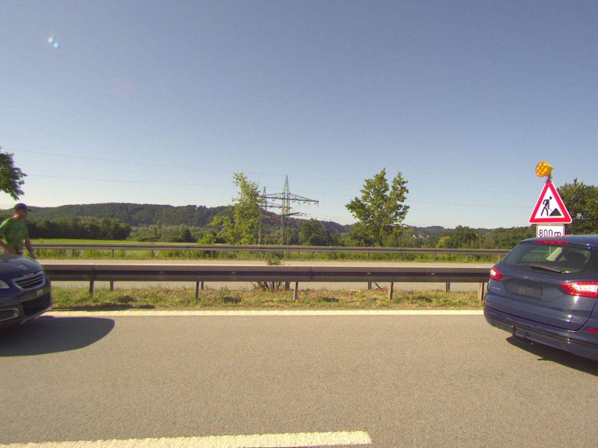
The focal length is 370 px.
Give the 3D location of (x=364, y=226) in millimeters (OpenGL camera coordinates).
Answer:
(5208, -215, -29752)

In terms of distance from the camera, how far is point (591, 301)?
3844 millimetres

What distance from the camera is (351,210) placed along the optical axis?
27892 millimetres

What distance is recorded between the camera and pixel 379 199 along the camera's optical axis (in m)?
30.3

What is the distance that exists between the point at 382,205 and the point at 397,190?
237 cm

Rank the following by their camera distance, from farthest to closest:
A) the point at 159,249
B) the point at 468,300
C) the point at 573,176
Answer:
1. the point at 573,176
2. the point at 159,249
3. the point at 468,300

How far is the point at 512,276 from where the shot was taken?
4620 mm

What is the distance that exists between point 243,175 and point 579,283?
22652 millimetres

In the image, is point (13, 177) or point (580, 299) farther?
point (13, 177)

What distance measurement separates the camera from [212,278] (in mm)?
6831

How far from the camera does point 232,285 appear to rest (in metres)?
9.72

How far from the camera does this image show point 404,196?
1084 inches

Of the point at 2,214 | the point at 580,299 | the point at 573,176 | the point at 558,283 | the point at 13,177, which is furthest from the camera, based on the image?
the point at 573,176

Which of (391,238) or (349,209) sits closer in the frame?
(391,238)

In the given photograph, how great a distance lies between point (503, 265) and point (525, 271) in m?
0.27

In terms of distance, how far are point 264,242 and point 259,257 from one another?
3.02 feet

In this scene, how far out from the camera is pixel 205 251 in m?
22.3

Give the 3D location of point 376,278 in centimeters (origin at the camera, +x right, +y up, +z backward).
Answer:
(153, -104, -736)

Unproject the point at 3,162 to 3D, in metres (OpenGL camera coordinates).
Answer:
(-19.84, 4.00, -23.78)

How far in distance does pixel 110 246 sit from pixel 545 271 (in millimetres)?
19396

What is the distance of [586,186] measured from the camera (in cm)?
3468

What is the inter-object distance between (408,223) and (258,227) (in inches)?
468

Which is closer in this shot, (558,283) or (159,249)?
(558,283)
